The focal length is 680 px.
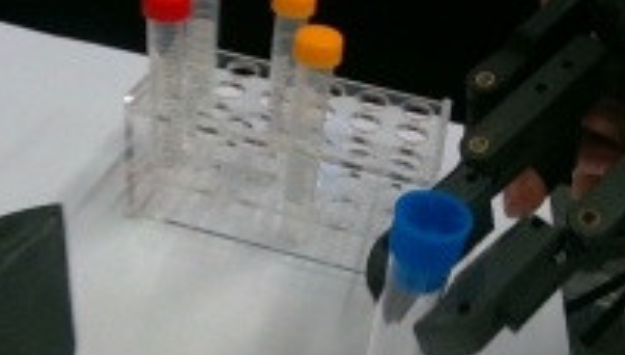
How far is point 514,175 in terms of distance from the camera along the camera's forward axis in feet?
0.627

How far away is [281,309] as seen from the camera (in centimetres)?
32.7

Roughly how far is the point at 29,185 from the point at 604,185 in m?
0.312

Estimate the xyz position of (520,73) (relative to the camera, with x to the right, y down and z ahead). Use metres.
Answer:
(0.058, -0.029, 0.192)

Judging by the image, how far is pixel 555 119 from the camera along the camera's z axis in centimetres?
18.9

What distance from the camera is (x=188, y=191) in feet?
1.159

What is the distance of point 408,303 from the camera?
15.8cm

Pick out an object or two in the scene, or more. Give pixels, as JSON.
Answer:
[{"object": "clear rack", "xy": [374, 175]}]

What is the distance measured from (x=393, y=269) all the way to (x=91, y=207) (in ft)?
0.835

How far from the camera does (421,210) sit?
0.496 ft

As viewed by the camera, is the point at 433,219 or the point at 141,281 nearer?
the point at 433,219

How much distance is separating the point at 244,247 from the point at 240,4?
0.754 m

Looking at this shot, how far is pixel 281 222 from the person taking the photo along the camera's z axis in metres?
0.348

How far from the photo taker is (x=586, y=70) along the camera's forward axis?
185 mm

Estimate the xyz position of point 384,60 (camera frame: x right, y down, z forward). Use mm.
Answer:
(107, -174, 1029)

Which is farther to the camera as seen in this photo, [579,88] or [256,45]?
[256,45]

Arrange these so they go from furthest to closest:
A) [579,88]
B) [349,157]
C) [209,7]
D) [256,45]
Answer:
[256,45] → [209,7] → [349,157] → [579,88]

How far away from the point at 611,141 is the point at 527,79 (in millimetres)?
42
